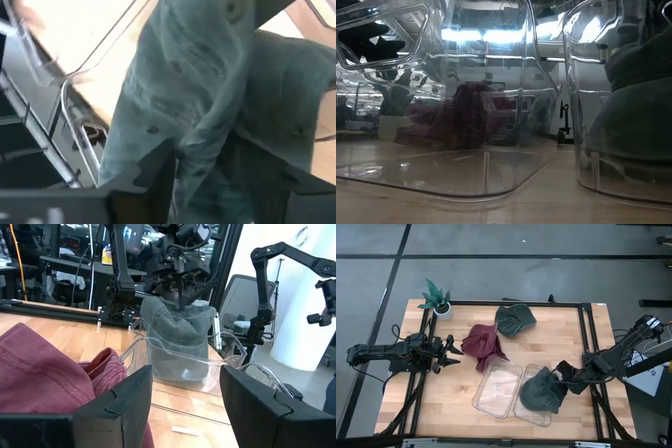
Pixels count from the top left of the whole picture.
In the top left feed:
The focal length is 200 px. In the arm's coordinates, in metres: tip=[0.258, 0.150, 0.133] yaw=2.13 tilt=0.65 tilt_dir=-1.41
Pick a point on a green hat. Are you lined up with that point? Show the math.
Green hat: pixel (228, 100)
Where the gripper would land if lowered vertically: (210, 147)
Gap right in the image ≈ 0.015 m
Gap up in the image ≈ 0.026 m
Image right, in the arm's axes = (cos(yaw), sin(yaw)) = (cos(2.13), sin(2.13)) = (-0.531, 0.848)
Image up, in the arm's axes = (-sin(yaw), cos(yaw)) = (-0.848, -0.531)
Move = gap right · image right + gap up · image up = 0.015 · (-0.531, 0.848) + 0.026 · (-0.848, -0.531) = (-0.030, -0.001) m
Goal = tip + move = (0.258, 0.150) + (-0.030, -0.001) = (0.228, 0.149) m
Length of the move = √((-0.030)² + (-0.001)²) = 0.030 m
Lined up (within 0.02 m)? 0.030 ≥ 0.02, so no
